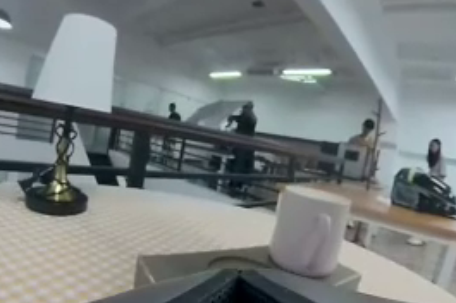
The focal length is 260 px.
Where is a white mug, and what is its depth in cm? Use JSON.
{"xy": [310, 229], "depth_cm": 25.1}
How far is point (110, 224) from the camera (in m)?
0.44
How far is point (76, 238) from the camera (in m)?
0.35
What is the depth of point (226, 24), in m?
4.73
